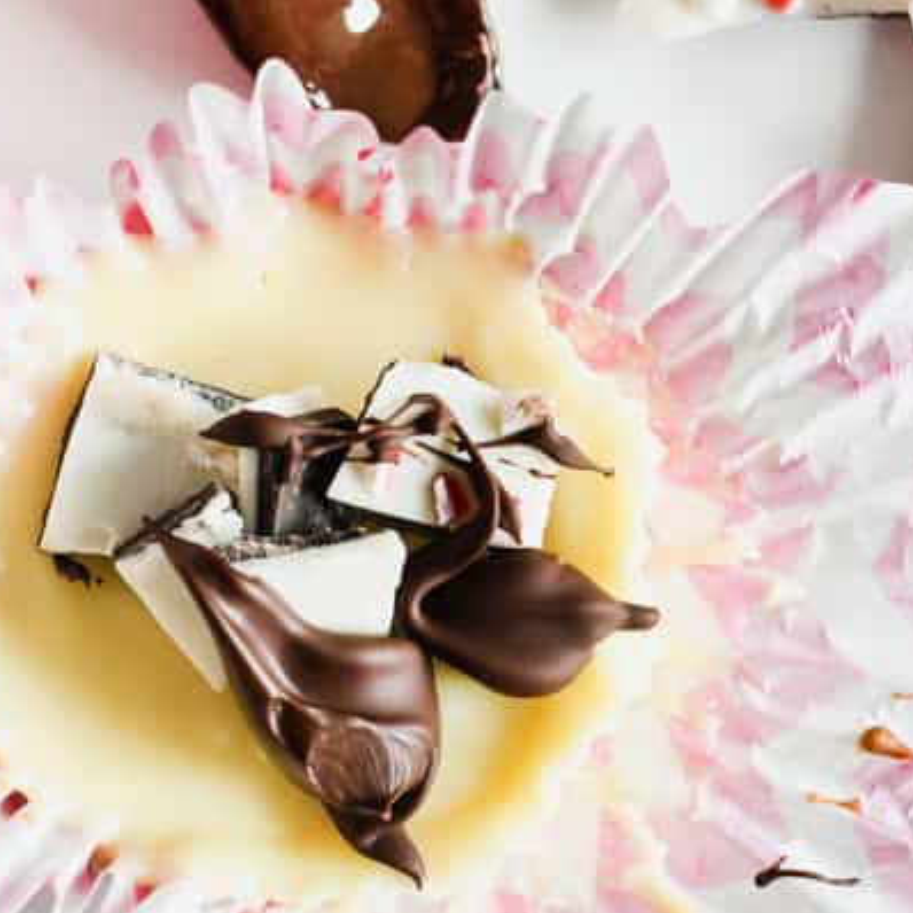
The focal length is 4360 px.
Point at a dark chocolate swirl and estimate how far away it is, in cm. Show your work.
Position in the image: (326, 705)
Opposite edges: (168, 533), (423, 879)
Apparent span = sqrt((423 - 168)**2 + (879 - 533)**2) = 430 px
Actual span ~ 3.9 cm
Distance = focal length * actual span / apparent span = 4360 * 3.9 / 430 = 39.5 cm
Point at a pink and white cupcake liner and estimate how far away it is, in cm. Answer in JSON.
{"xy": [673, 797], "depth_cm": 42.1}
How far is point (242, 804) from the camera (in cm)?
41.1
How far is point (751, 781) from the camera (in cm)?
42.1
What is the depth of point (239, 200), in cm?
41.4
